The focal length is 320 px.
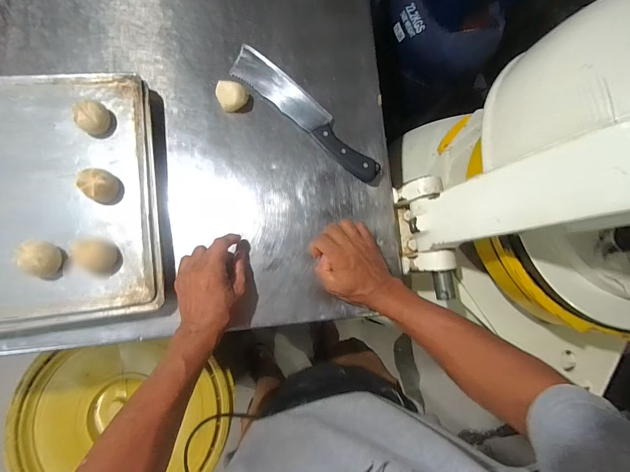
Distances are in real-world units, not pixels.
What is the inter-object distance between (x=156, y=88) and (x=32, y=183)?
0.717 ft

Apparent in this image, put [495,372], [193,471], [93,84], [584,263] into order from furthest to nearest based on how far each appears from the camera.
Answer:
1. [193,471]
2. [93,84]
3. [584,263]
4. [495,372]

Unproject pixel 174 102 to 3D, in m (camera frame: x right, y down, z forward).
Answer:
(-0.220, -0.209, 0.494)

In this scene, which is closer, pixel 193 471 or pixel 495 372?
pixel 495 372

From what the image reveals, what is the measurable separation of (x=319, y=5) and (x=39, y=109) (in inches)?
18.33

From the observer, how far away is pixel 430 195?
1.560ft

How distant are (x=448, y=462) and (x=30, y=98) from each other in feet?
2.115

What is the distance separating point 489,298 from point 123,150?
61.9 cm

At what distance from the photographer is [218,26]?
0.529 meters

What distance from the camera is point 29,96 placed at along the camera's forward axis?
0.436 metres

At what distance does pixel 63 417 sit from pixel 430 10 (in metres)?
1.243

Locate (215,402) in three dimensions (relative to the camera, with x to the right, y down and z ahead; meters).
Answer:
(-0.224, 0.375, 0.716)

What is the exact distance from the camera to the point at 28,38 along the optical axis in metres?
0.482

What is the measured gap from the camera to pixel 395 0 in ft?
2.650

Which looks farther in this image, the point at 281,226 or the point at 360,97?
the point at 360,97

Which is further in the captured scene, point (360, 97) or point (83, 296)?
point (360, 97)

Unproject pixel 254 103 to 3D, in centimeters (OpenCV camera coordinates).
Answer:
(-9.8, -21.5, 51.6)

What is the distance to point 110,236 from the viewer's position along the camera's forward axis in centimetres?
42.7

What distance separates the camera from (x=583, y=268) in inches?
16.07

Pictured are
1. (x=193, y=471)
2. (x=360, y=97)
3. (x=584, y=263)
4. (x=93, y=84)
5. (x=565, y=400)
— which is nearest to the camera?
(x=565, y=400)

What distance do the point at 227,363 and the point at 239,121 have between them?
0.982 m

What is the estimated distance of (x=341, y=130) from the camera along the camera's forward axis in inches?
20.83

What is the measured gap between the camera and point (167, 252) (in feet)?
1.503
